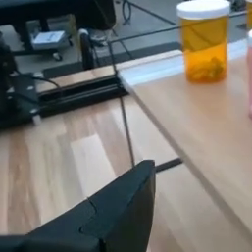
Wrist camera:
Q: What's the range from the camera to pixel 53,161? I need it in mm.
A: 482
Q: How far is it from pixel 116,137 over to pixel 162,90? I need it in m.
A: 0.230
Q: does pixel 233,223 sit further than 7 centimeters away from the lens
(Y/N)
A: Y
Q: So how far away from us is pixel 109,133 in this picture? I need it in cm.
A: 51.7
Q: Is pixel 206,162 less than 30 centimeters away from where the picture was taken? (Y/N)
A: Y
